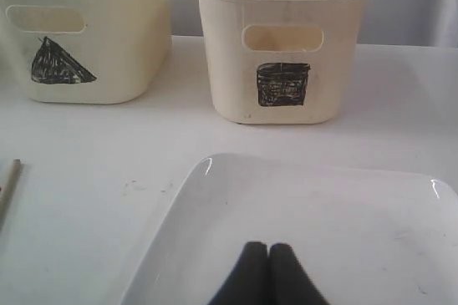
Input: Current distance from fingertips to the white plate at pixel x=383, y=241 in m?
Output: Approx. 0.246 m
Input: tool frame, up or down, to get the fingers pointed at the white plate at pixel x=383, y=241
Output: Down
